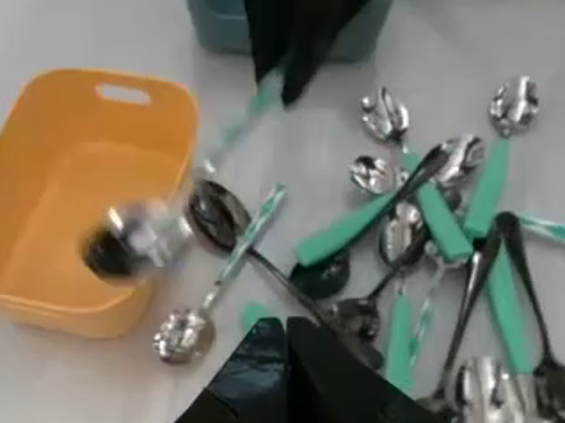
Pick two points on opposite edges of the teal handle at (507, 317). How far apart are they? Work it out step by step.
True span ≈ 8.5 cm
Endpoints: (495, 262), (520, 374)
Apparent span = √((520 − 495)² + (374 − 262)²) = 115 px
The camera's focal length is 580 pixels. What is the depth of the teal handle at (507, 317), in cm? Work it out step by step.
Distance from the camera = focal length × true span ÷ apparent span = 580 × 8.5 ÷ 115 = 42.9 cm
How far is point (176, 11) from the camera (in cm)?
62.0
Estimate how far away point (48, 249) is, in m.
0.47
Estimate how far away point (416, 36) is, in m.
0.58
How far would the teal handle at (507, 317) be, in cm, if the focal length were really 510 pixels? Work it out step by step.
Distance from the camera = focal length × true span ÷ apparent span = 510 × 8.5 ÷ 115 = 37.7 cm
